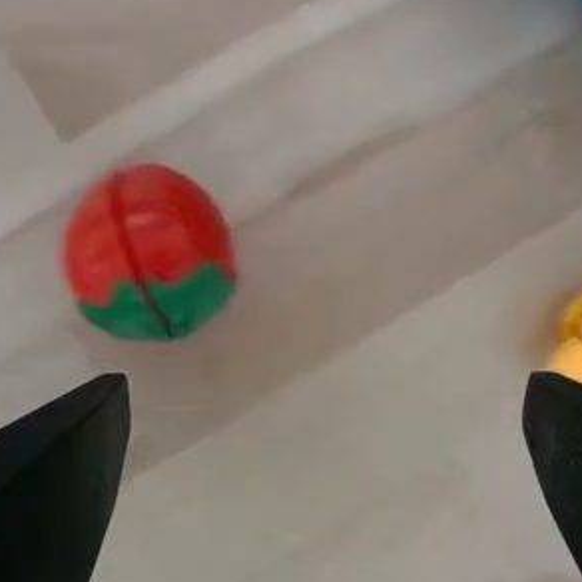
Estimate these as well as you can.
To pick up the red strawberry at [150, 254], how wide is it across? Round it. 4 centimetres
Say the depth of the red strawberry at [150, 254]. Round it. 14 centimetres
